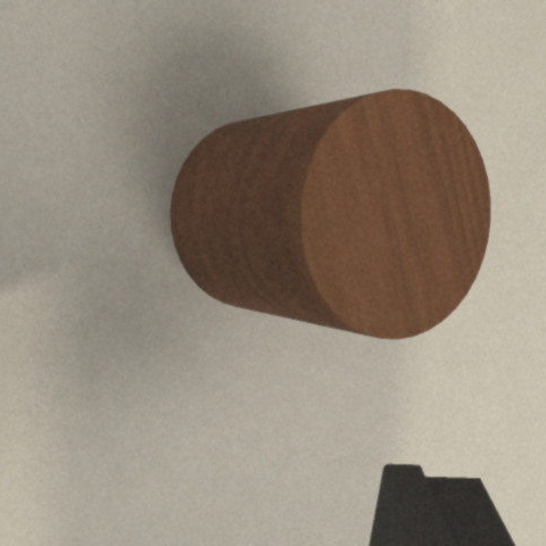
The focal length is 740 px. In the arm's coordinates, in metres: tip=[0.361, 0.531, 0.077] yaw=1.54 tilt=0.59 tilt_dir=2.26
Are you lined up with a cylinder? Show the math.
Cylinder: at (338, 214)
Going straight down, the gripper lands at: (86, 436)
Gap right in the picture ~ 0.026 m
Gap up in the picture ~ 0.049 m
Picture right, in the arm's axes = (cos(yaw), sin(yaw)) = (cos(1.54), sin(1.54)) = (0.031, 1.000)
Picture up, in the arm's axes = (-sin(yaw), cos(yaw)) = (-1.000, 0.031)
Move = gap right * picture right + gap up * picture up = 0.026 * (0.031, 1.000) + 0.049 * (-1.000, 0.031) = (-0.048, 0.028) m
New position = tip + move = (0.361, 0.531) + (-0.048, 0.028) = (0.313, 0.559) m
Length of the move = sqrt((-0.048)**2 + 0.028**2) = 0.056 m
Lined up (within 0.02 m)? 0.056 >= 0.02, so no
